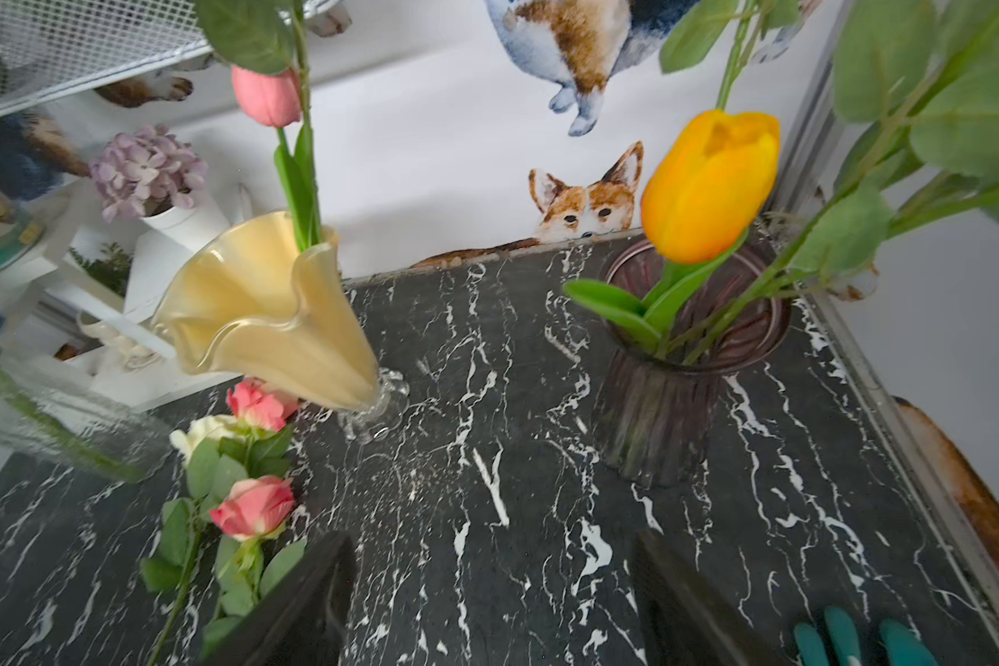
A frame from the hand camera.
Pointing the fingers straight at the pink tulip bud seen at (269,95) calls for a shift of 5 inches to the left and 4 inches up.
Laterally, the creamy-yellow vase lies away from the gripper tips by 8 inches to the left.
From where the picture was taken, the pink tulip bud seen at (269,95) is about 8 inches away.
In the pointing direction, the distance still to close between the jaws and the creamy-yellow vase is 11 inches.
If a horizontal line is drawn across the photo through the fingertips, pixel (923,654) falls below it.
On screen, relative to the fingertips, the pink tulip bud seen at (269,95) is higher.
